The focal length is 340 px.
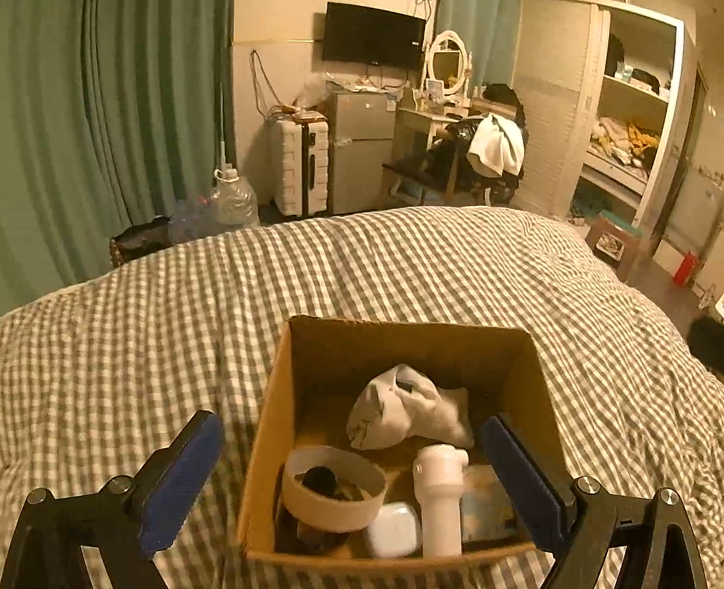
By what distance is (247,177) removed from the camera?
2.080m

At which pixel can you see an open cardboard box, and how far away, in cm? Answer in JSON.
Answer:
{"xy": [284, 384], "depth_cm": 25.2}

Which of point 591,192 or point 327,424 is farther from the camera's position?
point 591,192

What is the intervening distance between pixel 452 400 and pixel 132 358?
37.1 centimetres

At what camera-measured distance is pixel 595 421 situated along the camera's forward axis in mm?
340

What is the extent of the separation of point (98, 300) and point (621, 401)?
79.8 cm

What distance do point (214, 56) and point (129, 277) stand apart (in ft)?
6.319

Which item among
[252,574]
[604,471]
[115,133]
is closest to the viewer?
[252,574]

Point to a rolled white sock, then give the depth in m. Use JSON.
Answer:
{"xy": [404, 412], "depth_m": 0.257}

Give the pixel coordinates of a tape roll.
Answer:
[334, 492]

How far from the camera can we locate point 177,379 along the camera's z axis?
0.332 metres

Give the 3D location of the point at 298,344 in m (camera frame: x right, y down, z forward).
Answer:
(-0.054, 0.043, 0.281)

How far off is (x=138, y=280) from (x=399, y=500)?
18.50 inches

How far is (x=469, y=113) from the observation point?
224.3 centimetres

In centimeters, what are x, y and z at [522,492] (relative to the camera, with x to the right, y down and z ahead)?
(4.6, 5.4, 7.4)

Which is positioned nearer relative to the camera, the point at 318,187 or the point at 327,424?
the point at 327,424

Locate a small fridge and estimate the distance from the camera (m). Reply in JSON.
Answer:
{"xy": [359, 148], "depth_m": 1.924}

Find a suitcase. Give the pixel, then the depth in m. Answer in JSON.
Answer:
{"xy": [301, 166], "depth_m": 1.794}

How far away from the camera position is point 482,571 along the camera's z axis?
20.9 cm

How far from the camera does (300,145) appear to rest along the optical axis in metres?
1.710

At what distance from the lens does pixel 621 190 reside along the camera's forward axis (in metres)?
1.879

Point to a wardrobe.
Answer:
(632, 111)

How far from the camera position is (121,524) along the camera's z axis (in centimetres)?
4.5
